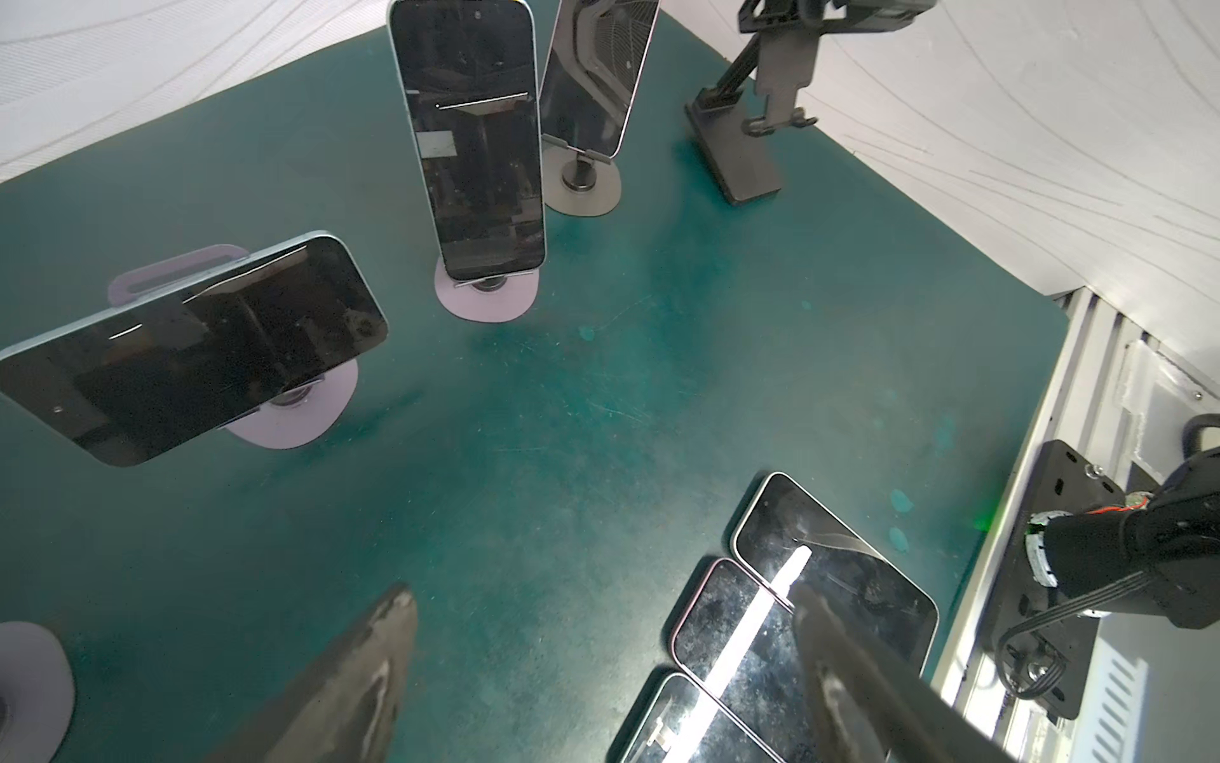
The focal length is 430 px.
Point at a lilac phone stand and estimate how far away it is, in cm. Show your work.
Pixel: (502, 303)
Endpoints: (434, 286), (534, 299)
Apparent size = √((534 − 434)² + (299 − 286)²) = 101 px
Real size ≈ 8.0 cm
Depth = focal length × real size ÷ apparent size = 430 × 8.0 ÷ 101 = 34.1 cm
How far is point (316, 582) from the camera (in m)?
0.260
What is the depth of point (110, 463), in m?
0.215
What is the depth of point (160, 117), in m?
0.371
